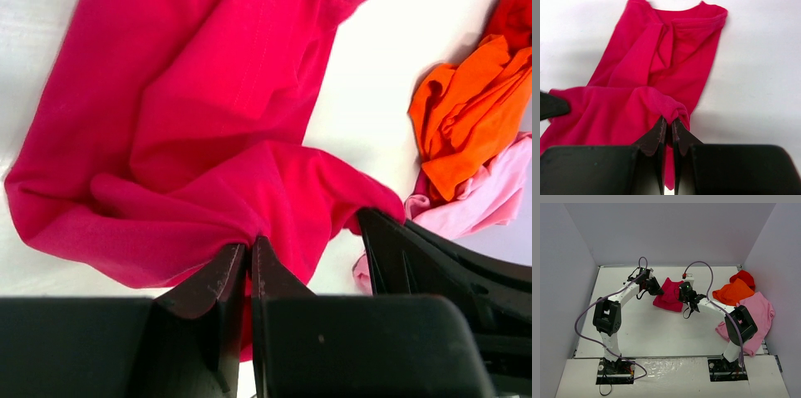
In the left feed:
Can you tell me whether point (424, 352) or point (466, 130) is closer to the camera? -> point (424, 352)
Report the depth value at the orange shirt @ (466, 107). Answer in centimeters. -> 42.9
In terms of distance to the camera, which is greater: point (396, 171) or point (234, 16)? -> point (396, 171)
Point (125, 69) — depth in centimeters? -> 17.3
Which is closer: point (455, 176), point (168, 165)? -> point (168, 165)
What is the Euclidean distance between point (455, 176) and the orange shirt @ (466, 107) in centimeters? -> 10.2
